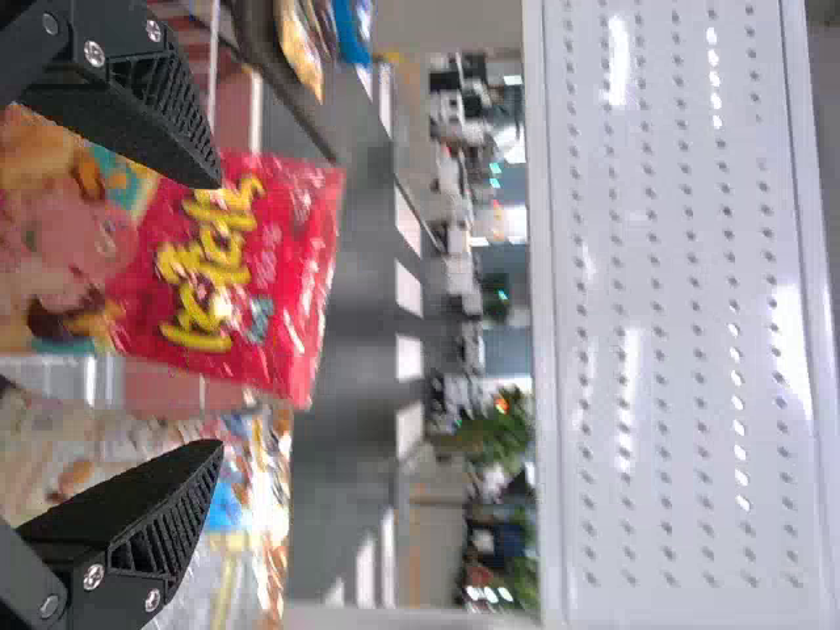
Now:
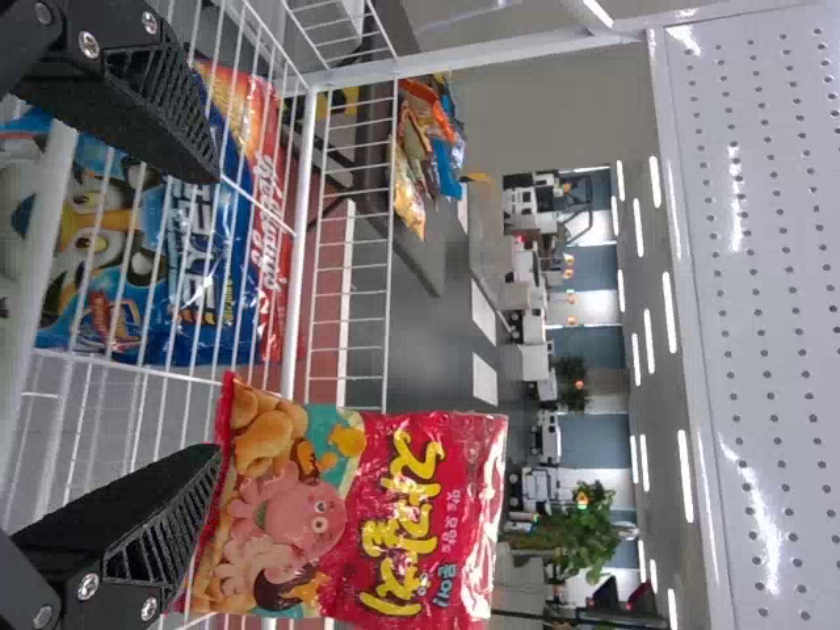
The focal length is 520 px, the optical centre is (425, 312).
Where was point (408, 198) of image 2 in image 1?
[299, 42]
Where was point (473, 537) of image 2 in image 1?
[297, 279]
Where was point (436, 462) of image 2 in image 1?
[253, 198]
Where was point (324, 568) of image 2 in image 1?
[114, 295]
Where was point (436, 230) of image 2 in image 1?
[340, 99]
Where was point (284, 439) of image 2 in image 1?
[62, 154]
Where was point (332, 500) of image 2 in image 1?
[122, 222]
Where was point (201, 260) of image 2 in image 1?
out of view
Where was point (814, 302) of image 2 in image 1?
[662, 31]
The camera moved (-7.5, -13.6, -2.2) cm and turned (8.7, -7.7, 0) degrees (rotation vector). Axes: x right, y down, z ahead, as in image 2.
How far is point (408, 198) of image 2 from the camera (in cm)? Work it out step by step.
Match in image 1: (299, 42)
Lens distortion: small
With the camera's turn undone = (299, 42) rotated by (-8.7, 7.7, 0) degrees = (377, 140)
Disparity in y = 140 - 198 = -58 px
Pixels from centre = 140 - 312 = -172 px
Depth = (focal length * move down - pixels from centre * move ahead) / disparity = (520 * (-13.6) - (-172) * (-2.2)) / (-58) = (-7072 - 378.4) / (-58) = -7450.4 / (-58) = 128.5 cm
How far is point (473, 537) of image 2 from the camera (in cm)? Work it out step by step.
Match in image 1: (297, 279)
Lens distortion: small
With the camera's turn undone = (297, 279) rotated by (-8.7, 7.7, 0) degrees = (369, 358)
Disparity in y = 358 - 537 = -179 px
Pixels from centre = 358 - 312 = 46 px
Depth = (focal length * move down - pixels from centre * move ahead) / disparity = (520 * (-13.6) - 46 * (-2.2)) / (-179) = (-7072 - (-101.2)) / (-179) = -6970.8 / (-179) = 38.9 cm
